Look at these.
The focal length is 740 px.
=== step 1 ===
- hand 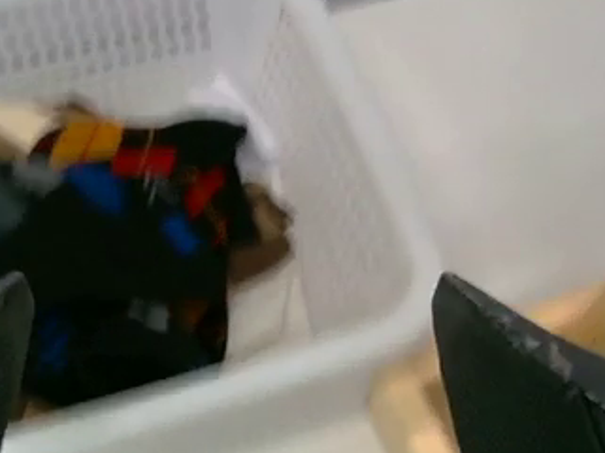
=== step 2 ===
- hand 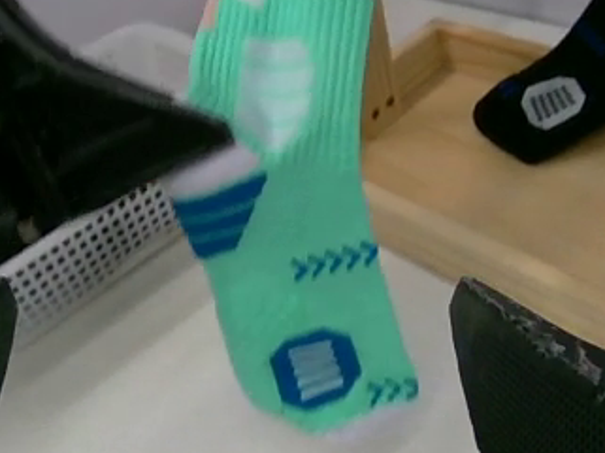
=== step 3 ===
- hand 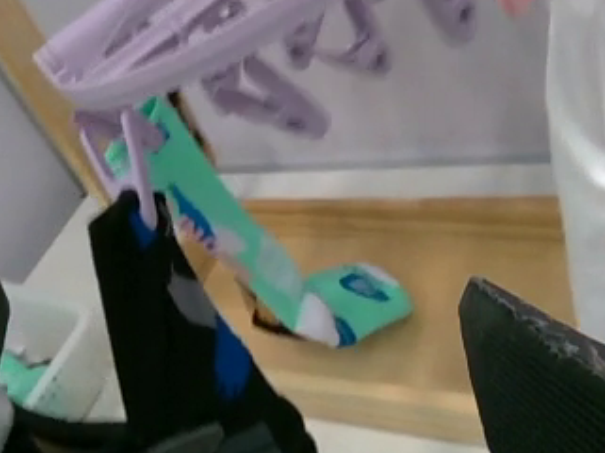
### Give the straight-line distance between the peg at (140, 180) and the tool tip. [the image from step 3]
0.229 m.

